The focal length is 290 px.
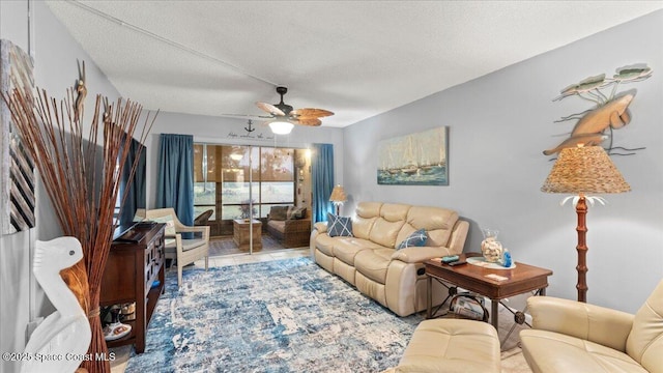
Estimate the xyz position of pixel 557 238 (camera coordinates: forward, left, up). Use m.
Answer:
(2.47, -1.94, -0.45)

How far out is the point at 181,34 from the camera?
7.31 ft

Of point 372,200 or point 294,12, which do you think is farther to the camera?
point 372,200

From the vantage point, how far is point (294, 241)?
19.0ft

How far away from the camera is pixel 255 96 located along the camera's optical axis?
3775 mm

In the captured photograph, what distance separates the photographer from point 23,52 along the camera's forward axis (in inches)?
57.8

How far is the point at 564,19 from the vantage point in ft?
6.59

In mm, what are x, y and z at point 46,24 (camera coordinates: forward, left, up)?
(1834, 1820, 1034)

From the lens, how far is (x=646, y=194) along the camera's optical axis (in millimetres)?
1984

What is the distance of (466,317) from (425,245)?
0.84 m

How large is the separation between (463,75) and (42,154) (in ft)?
11.2

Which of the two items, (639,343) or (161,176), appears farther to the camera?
(161,176)

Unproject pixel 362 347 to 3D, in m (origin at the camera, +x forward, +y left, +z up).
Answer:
(2.30, -0.24, -1.29)

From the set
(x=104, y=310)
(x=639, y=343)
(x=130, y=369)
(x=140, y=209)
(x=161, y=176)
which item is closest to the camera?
(x=639, y=343)

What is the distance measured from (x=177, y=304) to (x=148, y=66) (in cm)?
248

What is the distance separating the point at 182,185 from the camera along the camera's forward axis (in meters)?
4.77

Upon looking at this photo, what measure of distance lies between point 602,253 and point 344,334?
2138 mm

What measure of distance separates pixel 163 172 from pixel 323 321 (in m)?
3.60

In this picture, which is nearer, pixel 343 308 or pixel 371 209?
pixel 343 308

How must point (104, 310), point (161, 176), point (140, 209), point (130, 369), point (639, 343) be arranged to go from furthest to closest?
point (161, 176)
point (140, 209)
point (104, 310)
point (130, 369)
point (639, 343)

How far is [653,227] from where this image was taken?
1.96m

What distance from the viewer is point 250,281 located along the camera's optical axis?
3.86 m

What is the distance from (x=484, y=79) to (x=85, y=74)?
3808 millimetres
